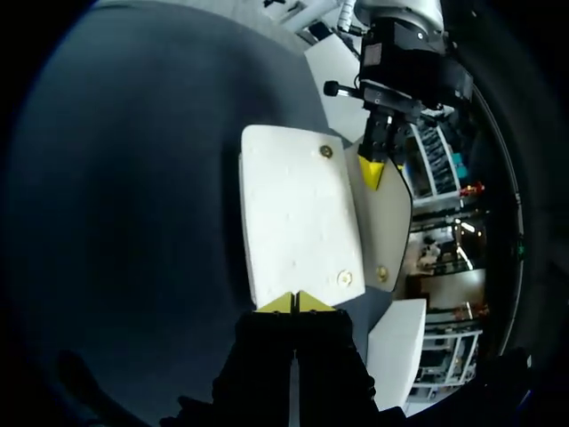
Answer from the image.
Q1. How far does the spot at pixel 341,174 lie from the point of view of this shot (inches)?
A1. 8.8 inches

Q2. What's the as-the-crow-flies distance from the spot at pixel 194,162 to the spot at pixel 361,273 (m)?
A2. 0.233 meters

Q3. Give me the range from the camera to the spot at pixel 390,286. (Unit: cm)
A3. 18.0 centimeters

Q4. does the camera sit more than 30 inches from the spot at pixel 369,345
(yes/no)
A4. no

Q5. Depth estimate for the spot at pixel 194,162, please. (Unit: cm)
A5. 18.4 centimeters

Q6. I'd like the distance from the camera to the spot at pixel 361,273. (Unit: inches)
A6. 8.3 inches

